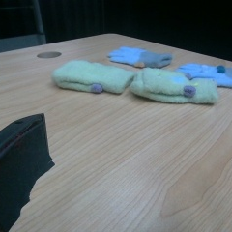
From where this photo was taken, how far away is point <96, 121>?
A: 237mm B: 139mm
A

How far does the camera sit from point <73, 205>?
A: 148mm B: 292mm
A

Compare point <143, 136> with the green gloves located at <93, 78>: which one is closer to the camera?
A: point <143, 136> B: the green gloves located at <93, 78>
A

